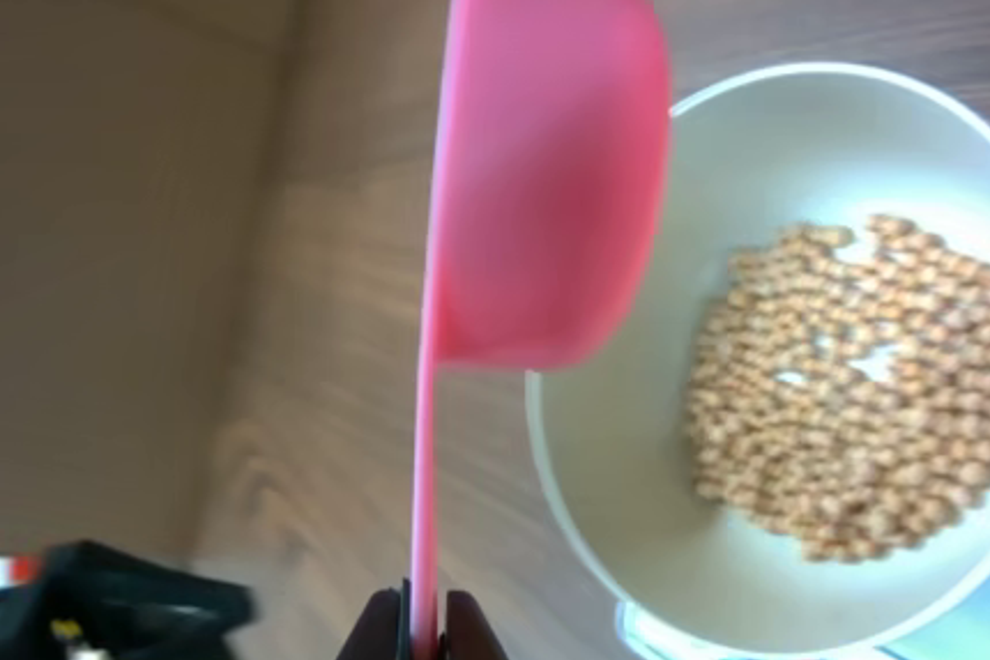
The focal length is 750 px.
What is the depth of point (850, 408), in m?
0.231
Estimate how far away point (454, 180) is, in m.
0.095
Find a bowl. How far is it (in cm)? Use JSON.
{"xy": [813, 143], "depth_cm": 22.8}
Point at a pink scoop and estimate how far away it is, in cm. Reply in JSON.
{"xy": [553, 113], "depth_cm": 9.6}
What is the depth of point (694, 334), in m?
0.293
